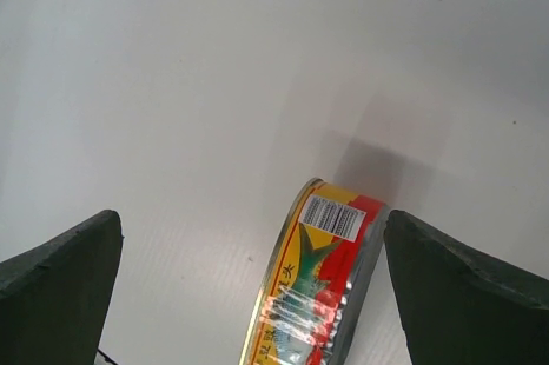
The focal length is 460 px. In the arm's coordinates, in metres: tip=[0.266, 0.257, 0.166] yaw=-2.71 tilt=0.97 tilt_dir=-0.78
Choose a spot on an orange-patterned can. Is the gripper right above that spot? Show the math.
Orange-patterned can: pixel (329, 244)
Spot straight below the gripper: (344, 196)
Offset right in the picture ≈ -0.004 m
Offset up in the picture ≈ -0.025 m
Picture right, in the arm's axes = (cos(yaw), sin(yaw)) = (cos(-2.71), sin(-2.71)) = (-0.908, -0.418)
Picture up, in the arm's axes = (-sin(yaw), cos(yaw)) = (0.418, -0.908)
Move = offset right × picture right + offset up × picture up = -0.004 × (-0.908, -0.418) + (-0.025) × (0.418, -0.908) = (-0.007, 0.024) m
New position = tip + move = (0.266, 0.257) + (-0.007, 0.024) = (0.259, 0.281) m
Distance to move = √((-0.007)² + 0.024²) = 0.025 m
Lined up (within 0.02 m)? 0.025 ≥ 0.02, so no
